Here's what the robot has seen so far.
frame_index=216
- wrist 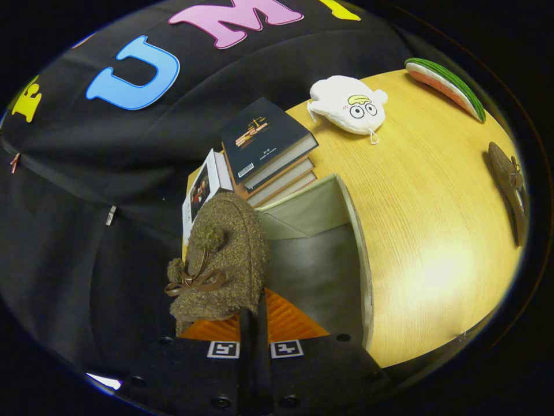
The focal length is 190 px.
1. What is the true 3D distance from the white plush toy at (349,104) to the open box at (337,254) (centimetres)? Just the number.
33.8
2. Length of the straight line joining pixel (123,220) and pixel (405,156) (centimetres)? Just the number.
114.7
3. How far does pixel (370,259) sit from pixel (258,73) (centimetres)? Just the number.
68.2
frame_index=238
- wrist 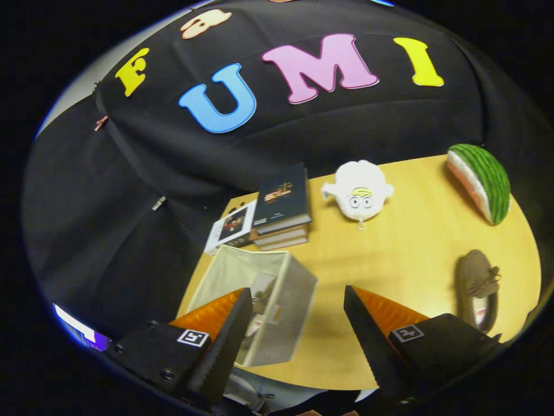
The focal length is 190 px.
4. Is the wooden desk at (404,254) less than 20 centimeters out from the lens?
no
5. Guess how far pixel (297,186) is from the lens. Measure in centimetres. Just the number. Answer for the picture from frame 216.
40.3
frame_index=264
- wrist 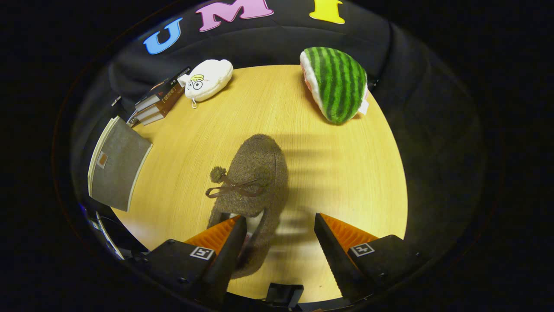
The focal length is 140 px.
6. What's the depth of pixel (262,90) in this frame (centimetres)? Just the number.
35.9
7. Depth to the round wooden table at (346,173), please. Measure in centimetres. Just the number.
21.0
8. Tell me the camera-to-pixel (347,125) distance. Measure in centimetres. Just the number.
25.9
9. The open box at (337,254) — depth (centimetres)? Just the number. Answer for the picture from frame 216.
31.5
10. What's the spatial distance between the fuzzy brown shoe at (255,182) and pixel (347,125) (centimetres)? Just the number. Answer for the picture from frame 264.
22.3
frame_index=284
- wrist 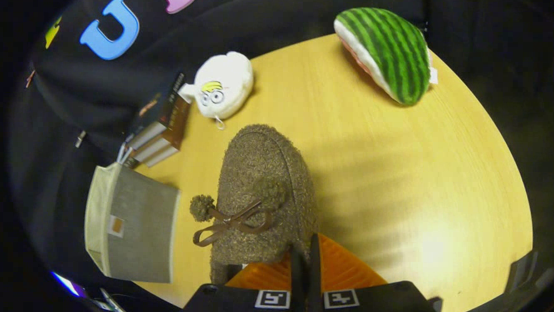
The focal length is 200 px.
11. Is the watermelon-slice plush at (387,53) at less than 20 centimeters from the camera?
no
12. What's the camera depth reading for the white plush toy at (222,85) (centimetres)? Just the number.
41.8
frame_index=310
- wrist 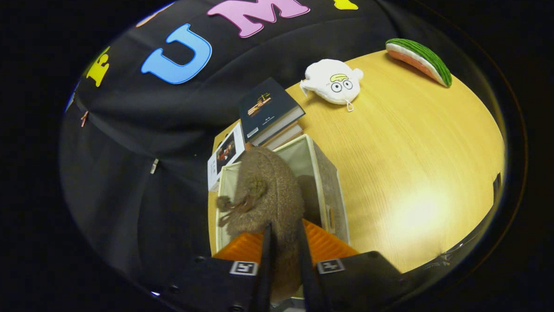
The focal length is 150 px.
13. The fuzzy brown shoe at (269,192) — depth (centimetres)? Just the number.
14.2
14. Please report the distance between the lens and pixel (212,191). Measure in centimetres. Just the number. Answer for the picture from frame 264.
22.3
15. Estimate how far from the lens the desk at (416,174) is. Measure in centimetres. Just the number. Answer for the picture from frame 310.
22.2
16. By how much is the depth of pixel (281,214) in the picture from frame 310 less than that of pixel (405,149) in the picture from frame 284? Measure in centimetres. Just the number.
12.7
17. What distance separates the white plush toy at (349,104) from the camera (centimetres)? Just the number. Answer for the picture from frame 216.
31.3
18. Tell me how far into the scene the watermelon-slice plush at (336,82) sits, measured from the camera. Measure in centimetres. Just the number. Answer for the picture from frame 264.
21.0
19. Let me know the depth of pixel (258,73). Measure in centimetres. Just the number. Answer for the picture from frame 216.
48.2
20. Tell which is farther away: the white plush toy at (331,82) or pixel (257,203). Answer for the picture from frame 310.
white plush toy at (331,82)
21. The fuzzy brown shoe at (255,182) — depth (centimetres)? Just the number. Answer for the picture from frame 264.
16.2
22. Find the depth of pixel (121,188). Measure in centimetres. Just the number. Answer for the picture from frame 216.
68.5
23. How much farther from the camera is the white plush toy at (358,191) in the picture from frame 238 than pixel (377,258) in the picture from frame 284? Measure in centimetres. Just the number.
24.9
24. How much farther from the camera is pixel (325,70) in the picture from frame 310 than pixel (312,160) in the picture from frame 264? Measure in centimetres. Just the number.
13.4
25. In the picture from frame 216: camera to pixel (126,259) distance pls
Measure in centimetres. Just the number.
66.0
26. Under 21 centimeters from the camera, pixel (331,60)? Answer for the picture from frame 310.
no
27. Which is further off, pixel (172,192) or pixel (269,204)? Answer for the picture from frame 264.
pixel (172,192)
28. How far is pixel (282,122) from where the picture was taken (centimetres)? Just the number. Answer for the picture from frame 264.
28.2
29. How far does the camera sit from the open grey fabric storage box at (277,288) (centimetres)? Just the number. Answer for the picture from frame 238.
27.6
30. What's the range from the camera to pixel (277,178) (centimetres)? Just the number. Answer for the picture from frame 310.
15.1
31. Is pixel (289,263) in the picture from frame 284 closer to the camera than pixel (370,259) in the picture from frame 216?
yes
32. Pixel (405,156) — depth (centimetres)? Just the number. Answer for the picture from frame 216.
31.2
